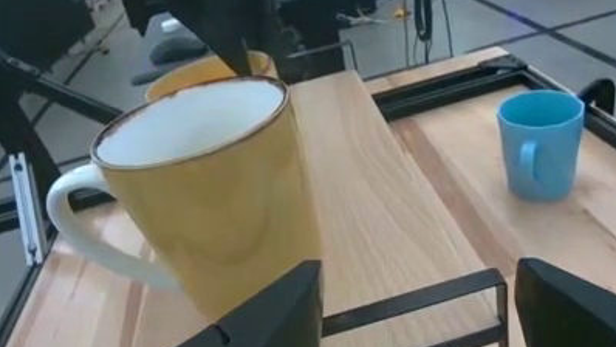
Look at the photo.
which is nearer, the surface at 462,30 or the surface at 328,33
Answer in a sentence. Of the surface at 462,30 and the surface at 328,33, nearest the camera position is the surface at 328,33.
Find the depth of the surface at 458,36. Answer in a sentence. Looking through the camera, the surface at 458,36 is about 135.0 inches away.
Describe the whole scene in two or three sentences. A large yellow mug with a white handle and a brown rim stands on a light wooden surface, with another yellow item partly hidden behind it. A small blue cup sits on the right side of the surface. Black gripper parts show along the bottom edge, and a grey floor with dark lines and some dark equipment is visible in the background.
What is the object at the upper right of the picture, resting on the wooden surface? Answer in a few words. A small blue mug
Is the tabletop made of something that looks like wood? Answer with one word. Yes
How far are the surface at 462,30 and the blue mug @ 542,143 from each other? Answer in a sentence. The estimated distance from the blue mug @ 542,143 to the surface at 462,30 is 131.2 inches.
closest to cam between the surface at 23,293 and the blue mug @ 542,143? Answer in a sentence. In this photo, of the surface at 23,293 and the blue mug @ 542,143, the one closer to the camera is the blue mug @ 542,143.
